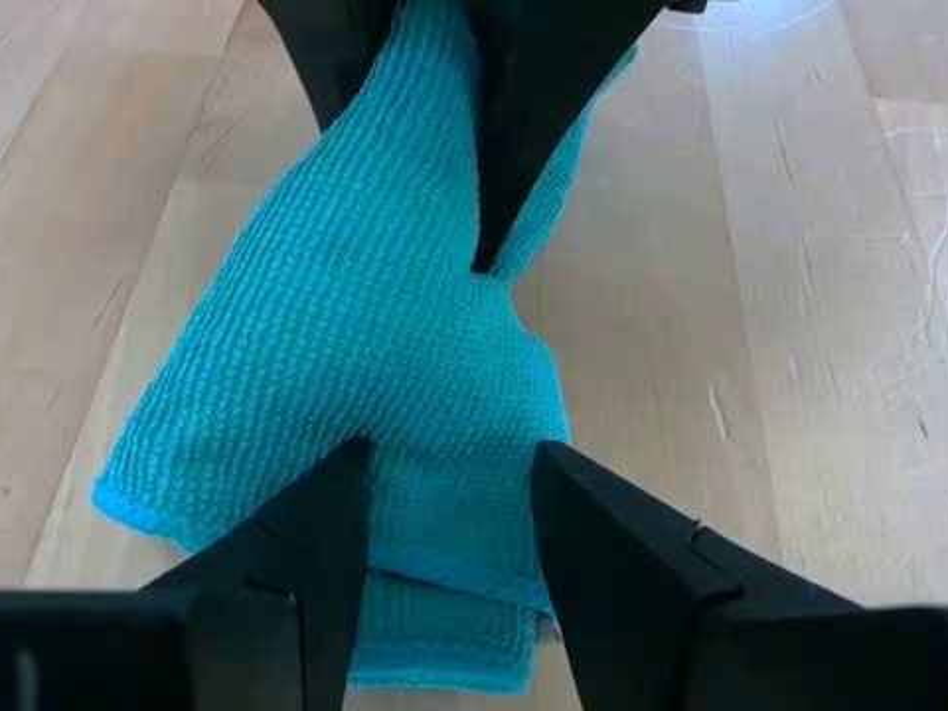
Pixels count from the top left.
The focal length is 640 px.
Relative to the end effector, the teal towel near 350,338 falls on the left.
